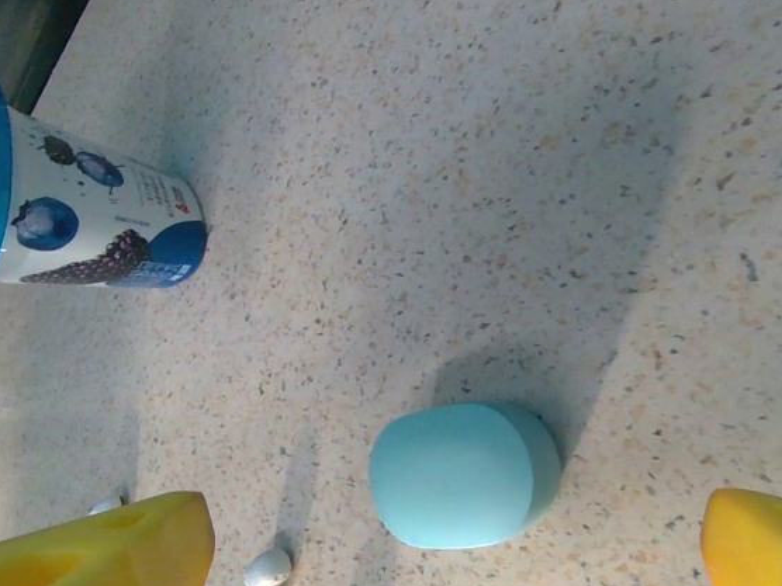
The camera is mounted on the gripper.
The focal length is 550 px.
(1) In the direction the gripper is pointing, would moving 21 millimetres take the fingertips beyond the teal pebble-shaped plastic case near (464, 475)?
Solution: No
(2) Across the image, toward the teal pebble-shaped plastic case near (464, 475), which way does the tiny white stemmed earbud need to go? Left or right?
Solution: right
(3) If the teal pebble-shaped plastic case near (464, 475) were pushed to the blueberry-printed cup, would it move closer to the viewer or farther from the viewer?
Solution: farther
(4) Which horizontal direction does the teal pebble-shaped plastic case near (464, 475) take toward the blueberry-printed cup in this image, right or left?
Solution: left
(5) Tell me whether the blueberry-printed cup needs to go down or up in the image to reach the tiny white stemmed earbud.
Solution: down
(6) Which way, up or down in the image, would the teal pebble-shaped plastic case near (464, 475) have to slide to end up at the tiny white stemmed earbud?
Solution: down
